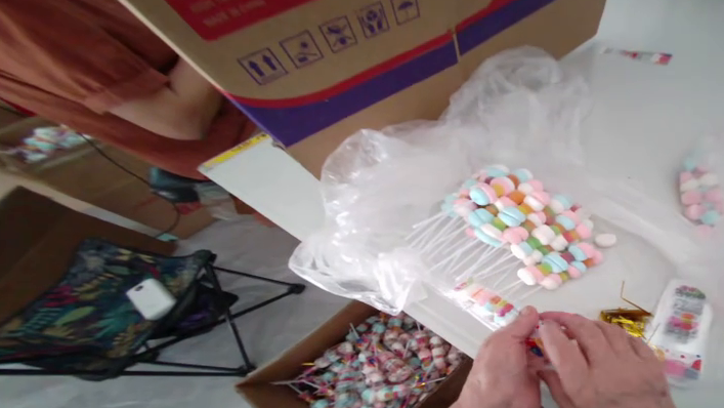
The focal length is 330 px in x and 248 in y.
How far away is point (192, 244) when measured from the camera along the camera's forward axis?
164.6 centimetres

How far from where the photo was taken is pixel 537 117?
47.9 centimetres

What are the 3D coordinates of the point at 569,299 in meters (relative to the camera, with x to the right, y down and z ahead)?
(0.221, 0.139, 0.311)

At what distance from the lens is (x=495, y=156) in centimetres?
47.7

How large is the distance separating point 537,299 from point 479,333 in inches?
3.36

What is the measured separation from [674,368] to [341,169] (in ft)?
1.579

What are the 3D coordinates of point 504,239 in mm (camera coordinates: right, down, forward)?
(146, 47, 342)

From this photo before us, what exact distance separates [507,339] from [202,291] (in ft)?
2.983

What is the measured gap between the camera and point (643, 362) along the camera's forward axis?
163 millimetres

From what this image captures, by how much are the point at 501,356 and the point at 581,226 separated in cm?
22.2

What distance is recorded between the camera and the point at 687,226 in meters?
0.297

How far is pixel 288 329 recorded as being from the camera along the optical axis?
118.0 centimetres

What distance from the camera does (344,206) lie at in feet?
1.373

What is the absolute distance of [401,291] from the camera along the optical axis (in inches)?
14.17

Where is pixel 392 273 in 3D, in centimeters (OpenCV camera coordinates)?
(2.6, 9.4, 35.6)

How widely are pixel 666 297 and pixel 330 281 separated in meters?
0.394

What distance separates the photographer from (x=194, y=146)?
89.7 centimetres
